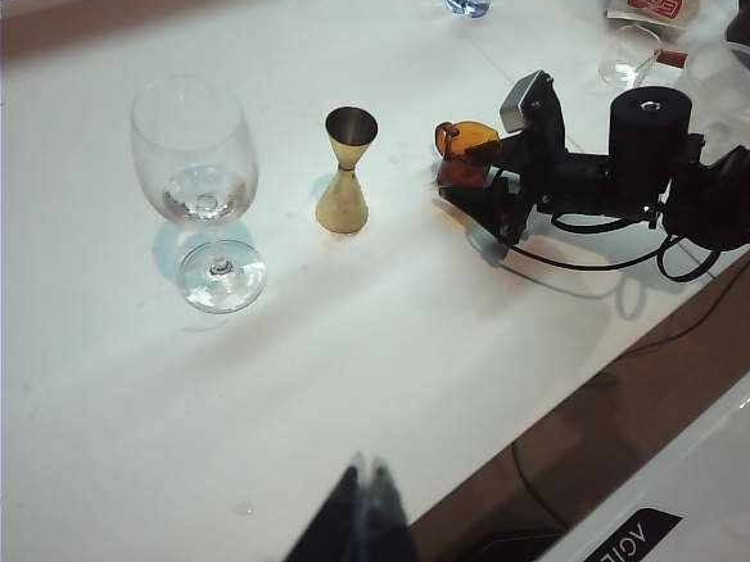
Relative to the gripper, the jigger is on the left.
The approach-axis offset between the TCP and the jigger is 409 millimetres.
